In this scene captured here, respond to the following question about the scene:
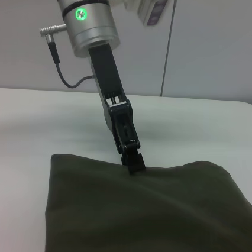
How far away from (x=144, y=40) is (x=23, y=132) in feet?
1.030

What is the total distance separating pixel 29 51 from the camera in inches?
26.63

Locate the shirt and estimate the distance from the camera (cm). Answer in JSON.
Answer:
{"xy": [148, 226], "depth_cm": 34.0}

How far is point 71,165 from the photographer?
43.7 centimetres

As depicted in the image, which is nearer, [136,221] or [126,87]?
[136,221]

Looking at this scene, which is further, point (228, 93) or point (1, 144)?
point (228, 93)

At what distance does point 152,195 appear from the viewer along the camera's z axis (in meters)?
0.390

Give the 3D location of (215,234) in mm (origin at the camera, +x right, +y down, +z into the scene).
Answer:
(84, 102, 335)

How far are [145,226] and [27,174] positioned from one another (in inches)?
6.50

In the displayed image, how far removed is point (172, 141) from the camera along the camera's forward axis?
21.86 inches

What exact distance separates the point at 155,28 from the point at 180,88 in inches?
5.54

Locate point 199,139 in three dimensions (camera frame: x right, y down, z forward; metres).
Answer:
(0.119, 0.022, 0.573)

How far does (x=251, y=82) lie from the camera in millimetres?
794

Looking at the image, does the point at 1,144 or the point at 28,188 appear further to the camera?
the point at 1,144

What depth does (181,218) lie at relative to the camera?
355 millimetres

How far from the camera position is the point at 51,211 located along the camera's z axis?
1.173 feet

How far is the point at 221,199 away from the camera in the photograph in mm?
399

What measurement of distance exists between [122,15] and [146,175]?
1.205ft
